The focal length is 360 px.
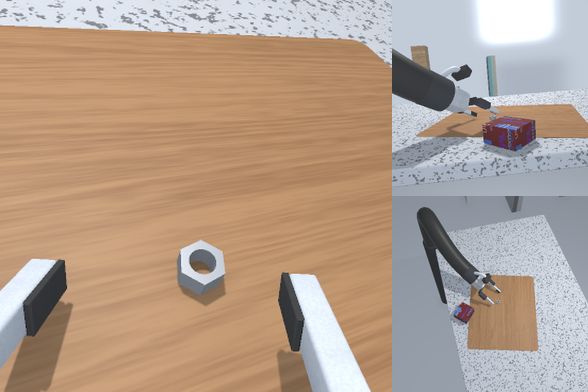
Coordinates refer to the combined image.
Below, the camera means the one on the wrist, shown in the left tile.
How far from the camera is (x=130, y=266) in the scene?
0.444ft

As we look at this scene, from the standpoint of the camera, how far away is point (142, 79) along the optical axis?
0.698ft

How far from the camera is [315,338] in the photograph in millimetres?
85

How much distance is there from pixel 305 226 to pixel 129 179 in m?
0.082

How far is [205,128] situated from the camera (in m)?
0.196

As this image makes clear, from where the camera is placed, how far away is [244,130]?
0.663 ft

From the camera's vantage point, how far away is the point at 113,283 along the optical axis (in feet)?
0.426

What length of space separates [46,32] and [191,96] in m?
0.098

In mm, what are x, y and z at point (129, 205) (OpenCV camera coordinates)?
(-28, 4, 153)

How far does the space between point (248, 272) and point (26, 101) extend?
13.4 centimetres

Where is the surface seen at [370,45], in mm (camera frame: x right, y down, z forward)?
(159, -138, 324)

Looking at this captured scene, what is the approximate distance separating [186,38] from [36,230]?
17.9 centimetres

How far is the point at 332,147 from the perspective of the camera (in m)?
0.209

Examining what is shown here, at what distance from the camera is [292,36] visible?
11.78 inches

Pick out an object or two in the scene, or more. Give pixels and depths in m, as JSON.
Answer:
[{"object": "nut", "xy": [205, 257], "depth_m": 0.140}]
